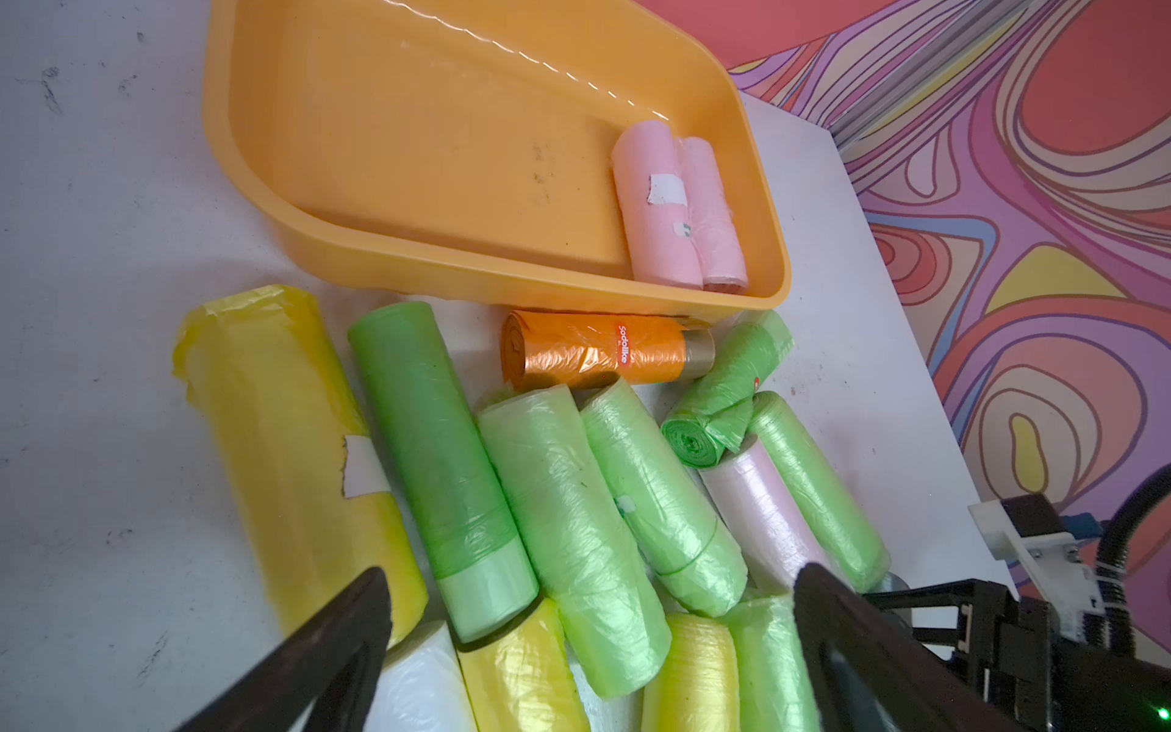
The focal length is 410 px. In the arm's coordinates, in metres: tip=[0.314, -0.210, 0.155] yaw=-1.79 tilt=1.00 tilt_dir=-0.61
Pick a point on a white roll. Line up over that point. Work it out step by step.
White roll: pixel (421, 695)
Where the gripper would land: (463, 575)
Offset right in the image ≈ -0.012 m
Offset up in the image ≈ -0.038 m
Image right, in the arm's axes = (cos(yaw), sin(yaw)) = (cos(-1.79), sin(-1.79)) = (-0.217, -0.976)
Image up, in the arm's axes = (-sin(yaw), cos(yaw)) = (0.976, -0.217)
Move = offset right · image right + offset up · image up = -0.012 · (-0.217, -0.976) + (-0.038) · (0.976, -0.217) = (-0.034, 0.020) m
Target = tip + move = (0.314, -0.210) + (-0.034, 0.020) = (0.280, -0.190) m
Distance to move = √((-0.034)² + 0.020²) = 0.039 m
Lined up before moving (within 0.02 m)? 0.039 ≥ 0.02, so no
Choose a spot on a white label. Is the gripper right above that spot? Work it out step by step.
White label: pixel (363, 476)
Where the gripper would land: (463, 575)
Offset right in the image ≈ -0.047 m
Offset up in the image ≈ 0.035 m
Image right, in the arm's axes = (cos(yaw), sin(yaw)) = (cos(-1.79), sin(-1.79)) = (-0.217, -0.976)
Image up, in the arm's axes = (-sin(yaw), cos(yaw)) = (0.976, -0.217)
Move = offset right · image right + offset up · image up = -0.047 · (-0.217, -0.976) + 0.035 · (0.976, -0.217) = (0.044, 0.038) m
Target = tip + move = (0.314, -0.210) + (0.044, 0.038) = (0.358, -0.172) m
Distance to move = √(0.044² + 0.038²) = 0.058 m
Lined up (within 0.02 m)? 0.058 ≥ 0.02, so no
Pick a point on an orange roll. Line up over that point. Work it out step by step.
Orange roll: pixel (571, 349)
Where the gripper would land: (463, 575)
Offset right in the image ≈ 0.044 m
Offset up in the image ≈ 0.109 m
Image right, in the arm's axes = (cos(yaw), sin(yaw)) = (cos(-1.79), sin(-1.79)) = (-0.217, -0.976)
Image up, in the arm's axes = (-sin(yaw), cos(yaw)) = (0.976, -0.217)
Move = offset right · image right + offset up · image up = 0.044 · (-0.217, -0.976) + 0.109 · (0.976, -0.217) = (0.097, -0.067) m
Target = tip + move = (0.314, -0.210) + (0.097, -0.067) = (0.411, -0.277) m
Distance to move = √(0.097² + (-0.067)²) = 0.118 m
Lined up before moving (within 0.02 m)? 0.118 ≥ 0.02, so no
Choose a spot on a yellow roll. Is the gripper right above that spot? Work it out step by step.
Yellow roll: pixel (258, 364)
Where the gripper would land: (463, 575)
Offset right in the image ≈ -0.090 m
Offset up in the image ≈ 0.070 m
Image right, in the arm's axes = (cos(yaw), sin(yaw)) = (cos(-1.79), sin(-1.79)) = (-0.217, -0.976)
Image up, in the arm's axes = (-sin(yaw), cos(yaw)) = (0.976, -0.217)
Move = offset right · image right + offset up · image up = -0.090 · (-0.217, -0.976) + 0.070 · (0.976, -0.217) = (0.088, 0.073) m
Target = tip + move = (0.314, -0.210) + (0.088, 0.073) = (0.402, -0.137) m
Distance to move = √(0.088² + 0.073²) = 0.114 m
Lined up (within 0.02 m)? 0.114 ≥ 0.02, so no
